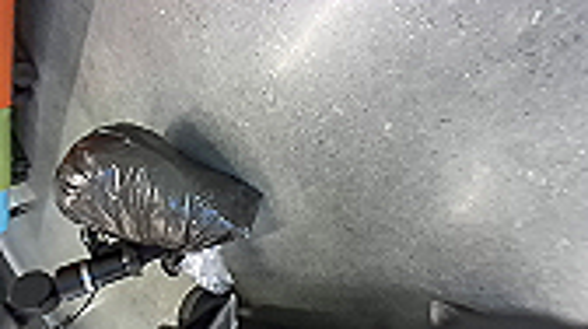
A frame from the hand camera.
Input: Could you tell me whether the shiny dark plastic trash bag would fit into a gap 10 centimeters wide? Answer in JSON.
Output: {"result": false}
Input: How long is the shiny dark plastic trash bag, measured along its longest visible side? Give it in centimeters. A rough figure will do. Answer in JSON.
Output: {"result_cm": 31}
